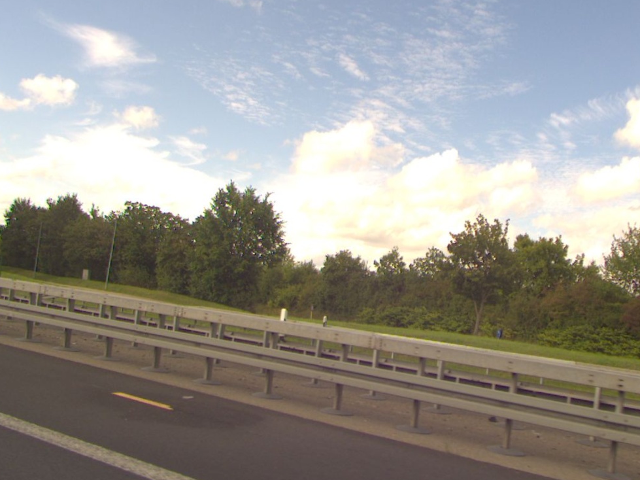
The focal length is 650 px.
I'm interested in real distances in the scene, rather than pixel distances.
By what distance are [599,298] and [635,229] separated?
266 inches

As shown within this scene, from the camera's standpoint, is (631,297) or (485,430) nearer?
(485,430)

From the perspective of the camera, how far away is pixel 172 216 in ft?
260

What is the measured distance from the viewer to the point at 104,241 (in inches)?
3219

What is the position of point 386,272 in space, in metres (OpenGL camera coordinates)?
(8.00, -3.73, -76.49)

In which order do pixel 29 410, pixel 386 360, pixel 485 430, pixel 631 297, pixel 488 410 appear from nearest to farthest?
1. pixel 29 410
2. pixel 488 410
3. pixel 485 430
4. pixel 386 360
5. pixel 631 297

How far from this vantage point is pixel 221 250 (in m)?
63.3

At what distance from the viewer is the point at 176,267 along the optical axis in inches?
2715

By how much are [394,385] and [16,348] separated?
7877 mm

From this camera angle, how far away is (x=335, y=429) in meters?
7.92

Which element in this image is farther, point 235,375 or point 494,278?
point 494,278

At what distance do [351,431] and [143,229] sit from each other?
72.0 metres

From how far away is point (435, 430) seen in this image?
8.86 meters

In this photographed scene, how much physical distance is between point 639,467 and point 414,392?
3133 millimetres

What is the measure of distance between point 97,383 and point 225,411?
234cm

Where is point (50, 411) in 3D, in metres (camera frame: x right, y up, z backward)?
(-2.93, -1.81, -7.21)

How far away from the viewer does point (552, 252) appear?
61091 millimetres

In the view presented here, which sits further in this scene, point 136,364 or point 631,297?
point 631,297

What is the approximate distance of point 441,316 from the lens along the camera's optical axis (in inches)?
2614

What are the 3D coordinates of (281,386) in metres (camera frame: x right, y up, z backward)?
(-0.69, -2.59, -11.76)

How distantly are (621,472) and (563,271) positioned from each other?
189 feet

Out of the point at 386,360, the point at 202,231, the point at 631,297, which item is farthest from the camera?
the point at 202,231

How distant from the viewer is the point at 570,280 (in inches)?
2383
